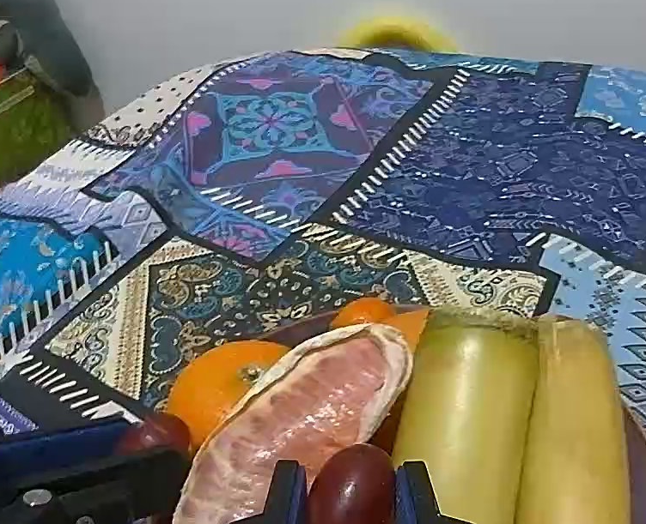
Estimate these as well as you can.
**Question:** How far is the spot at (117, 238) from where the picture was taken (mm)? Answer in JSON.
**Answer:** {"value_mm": 325}

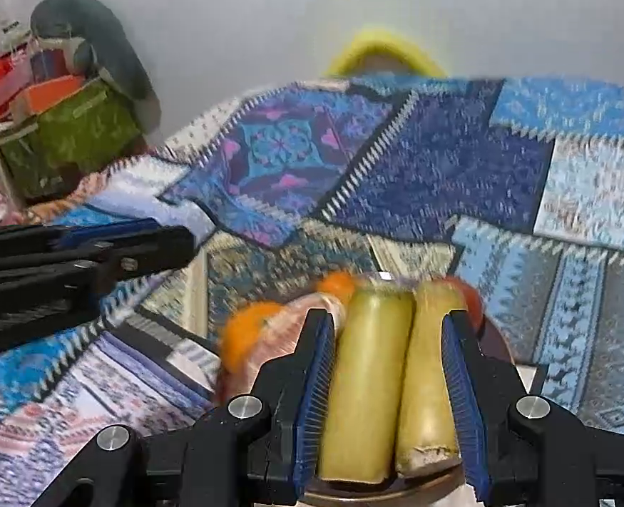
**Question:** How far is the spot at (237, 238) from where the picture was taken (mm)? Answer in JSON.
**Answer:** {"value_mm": 439}

